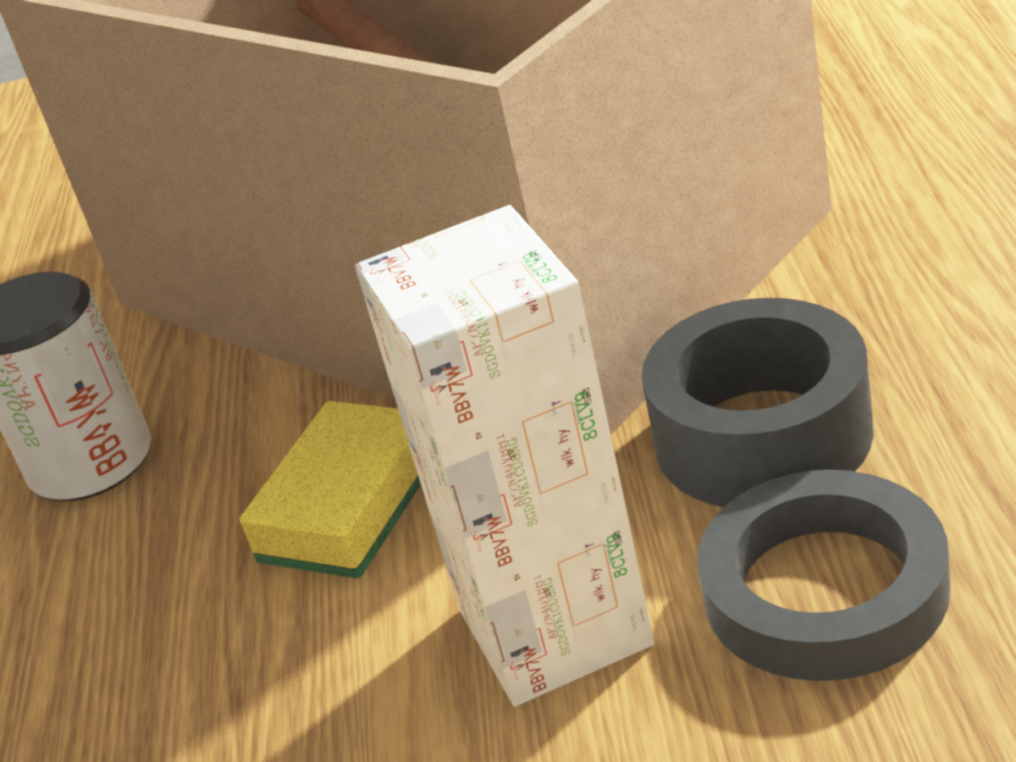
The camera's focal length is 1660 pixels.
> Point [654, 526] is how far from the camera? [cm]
81.4 centimeters
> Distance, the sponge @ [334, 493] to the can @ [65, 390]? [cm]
16.4 centimeters
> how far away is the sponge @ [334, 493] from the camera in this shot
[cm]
83.4 centimeters
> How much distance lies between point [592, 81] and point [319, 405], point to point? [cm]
27.1 centimeters
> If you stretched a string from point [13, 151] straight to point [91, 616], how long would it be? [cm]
58.3 centimeters
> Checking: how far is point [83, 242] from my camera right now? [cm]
116.6 centimeters
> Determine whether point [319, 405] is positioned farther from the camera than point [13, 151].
no
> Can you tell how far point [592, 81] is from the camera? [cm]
78.7 centimeters
